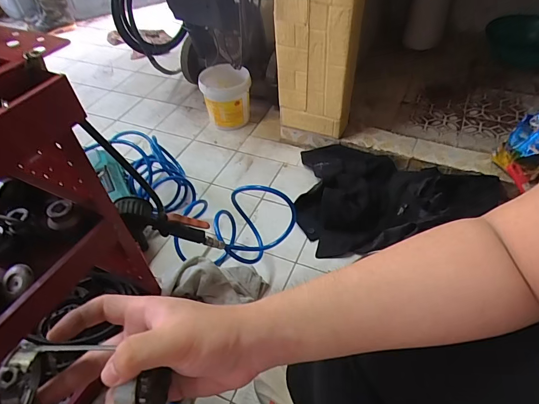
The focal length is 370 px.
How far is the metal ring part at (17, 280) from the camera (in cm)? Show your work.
Edge pixels: (4, 290), (30, 268)
Actual size ≈ 5.8 cm
Size in pixels = √((30 - 4)² + (290 - 268)²) = 34 px
Depth = focal length · actual size / size in pixels = 370 · 5.8 / 34 = 63.1 cm
